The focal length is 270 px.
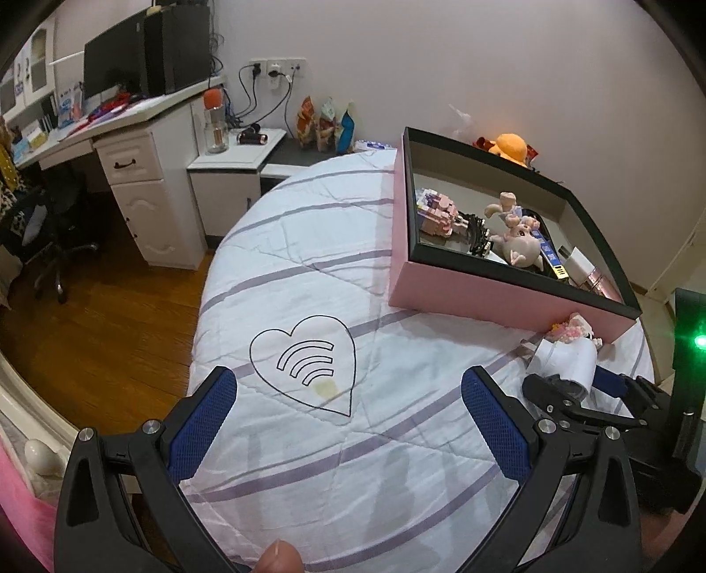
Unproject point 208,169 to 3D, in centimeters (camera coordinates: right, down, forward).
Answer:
(-50.2, -43.8, 82.3)

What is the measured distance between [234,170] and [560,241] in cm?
95.3

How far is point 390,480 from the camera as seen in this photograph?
4.69 inches

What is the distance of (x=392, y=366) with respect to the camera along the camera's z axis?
0.163 metres

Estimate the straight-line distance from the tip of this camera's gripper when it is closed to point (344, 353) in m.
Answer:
0.034

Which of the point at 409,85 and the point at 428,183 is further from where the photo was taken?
the point at 409,85

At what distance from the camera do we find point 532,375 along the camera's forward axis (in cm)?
15.3

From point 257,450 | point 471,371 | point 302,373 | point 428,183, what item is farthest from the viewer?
point 428,183

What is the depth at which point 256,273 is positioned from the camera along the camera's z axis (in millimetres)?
194

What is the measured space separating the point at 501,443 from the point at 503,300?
12.8 cm

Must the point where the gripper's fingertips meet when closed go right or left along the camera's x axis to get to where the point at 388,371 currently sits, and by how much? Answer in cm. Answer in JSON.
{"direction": "right", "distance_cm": 2.6}

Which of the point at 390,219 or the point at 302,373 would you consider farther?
the point at 390,219

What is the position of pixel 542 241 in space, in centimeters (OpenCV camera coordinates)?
(20.3, -5.0, 22.6)

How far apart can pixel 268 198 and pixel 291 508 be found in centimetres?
26.6

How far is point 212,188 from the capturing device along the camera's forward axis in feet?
2.937

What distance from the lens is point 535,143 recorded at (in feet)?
3.018

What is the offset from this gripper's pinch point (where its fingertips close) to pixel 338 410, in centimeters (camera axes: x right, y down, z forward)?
(-0.5, 3.3, 1.2)

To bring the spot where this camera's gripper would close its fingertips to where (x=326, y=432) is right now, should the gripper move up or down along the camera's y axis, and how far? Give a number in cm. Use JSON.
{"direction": "down", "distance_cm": 4.3}

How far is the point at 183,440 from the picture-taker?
0.063m

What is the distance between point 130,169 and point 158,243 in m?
0.372

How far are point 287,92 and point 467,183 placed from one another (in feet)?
3.239

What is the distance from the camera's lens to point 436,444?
0.438 feet

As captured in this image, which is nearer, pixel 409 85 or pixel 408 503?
pixel 408 503

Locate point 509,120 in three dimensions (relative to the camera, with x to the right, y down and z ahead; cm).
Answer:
(72.5, -75.6, 87.1)

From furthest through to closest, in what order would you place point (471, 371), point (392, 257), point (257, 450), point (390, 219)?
point (390, 219)
point (392, 257)
point (257, 450)
point (471, 371)

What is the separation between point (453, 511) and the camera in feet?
0.349

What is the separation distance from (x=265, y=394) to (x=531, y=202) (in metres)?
0.418
